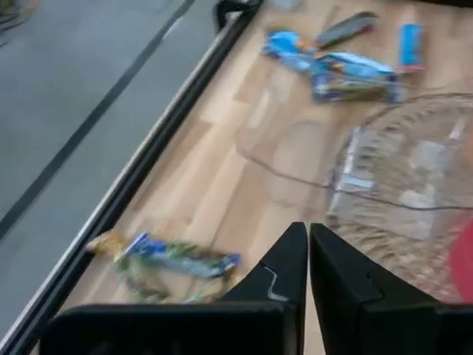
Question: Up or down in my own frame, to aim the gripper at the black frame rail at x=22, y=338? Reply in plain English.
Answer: To aim directly at the black frame rail at x=22, y=338, the end effector must shift, in its own frame, down.

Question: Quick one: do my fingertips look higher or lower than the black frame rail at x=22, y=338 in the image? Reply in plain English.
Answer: The fingertips are higher in the image.

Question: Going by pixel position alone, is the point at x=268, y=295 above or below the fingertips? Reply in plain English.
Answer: In the photo, the point at x=268, y=295 is below the fingertips.

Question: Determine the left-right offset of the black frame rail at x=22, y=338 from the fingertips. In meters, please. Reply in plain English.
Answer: The TCP must translate sideways to align with the black frame rail at x=22, y=338, by 0.290 meters to the left.

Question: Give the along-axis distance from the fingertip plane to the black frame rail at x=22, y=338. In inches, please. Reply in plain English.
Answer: The forward distance from the fingertips along the gripper's pointing direction to the black frame rail at x=22, y=338 is 6.6 inches.

